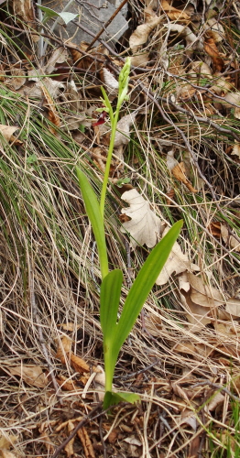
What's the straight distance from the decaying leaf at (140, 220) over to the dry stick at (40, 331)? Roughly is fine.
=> 162 mm.
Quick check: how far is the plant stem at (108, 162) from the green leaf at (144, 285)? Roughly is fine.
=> 93 mm.
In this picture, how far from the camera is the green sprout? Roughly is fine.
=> 487 mm.
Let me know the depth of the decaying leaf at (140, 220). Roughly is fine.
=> 698 mm.
